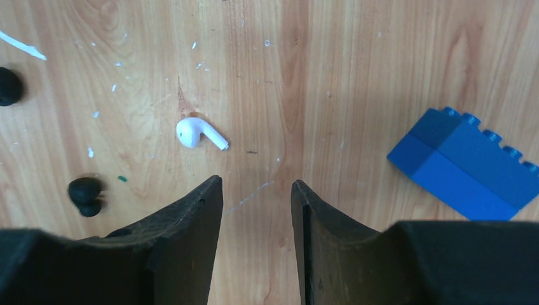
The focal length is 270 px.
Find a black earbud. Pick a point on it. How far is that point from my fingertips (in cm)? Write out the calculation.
Where the fingertips would meet: at (255, 184), depth ≈ 14.9 cm
Black earbud: at (84, 189), depth ≈ 16.9 cm
Forward = object depth - fingertip depth = 16.9 - 14.9 = 2.0 cm
Right of the fingertips ≈ -10.8 cm
Down from the fingertips ≈ 0.6 cm
Straight-line distance = √(forward² + right² + down²) = √(2.0² + (-10.8)² + 0.6²) = 11.0 cm
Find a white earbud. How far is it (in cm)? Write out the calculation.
Location: (191, 126)
Edge pixels: (176, 131), (220, 134)
Apparent span = √((220 - 176)² + (134 - 131)²) = 44 px
Actual span ≈ 2.6 cm
Distance = focal length · actual span / apparent span = 270 · 2.6 / 44 = 16.0 cm
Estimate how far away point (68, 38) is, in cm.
14.9
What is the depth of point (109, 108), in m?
0.163
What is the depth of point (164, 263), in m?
0.067
